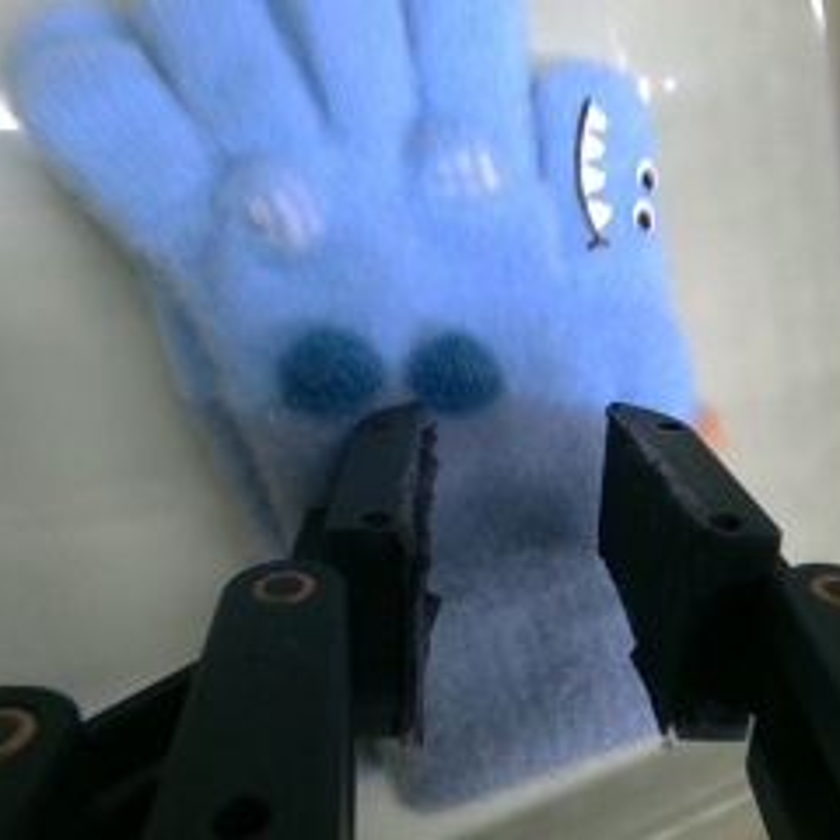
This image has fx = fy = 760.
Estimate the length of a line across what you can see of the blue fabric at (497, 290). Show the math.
True size ≈ 7.9 cm
Endpoints: (221, 446), (651, 205)
Apparent size = sqrt((651 - 221)^2 + (446 - 205)^2) = 493 px
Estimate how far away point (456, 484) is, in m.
0.103
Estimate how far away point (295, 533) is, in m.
0.091
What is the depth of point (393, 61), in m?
0.112
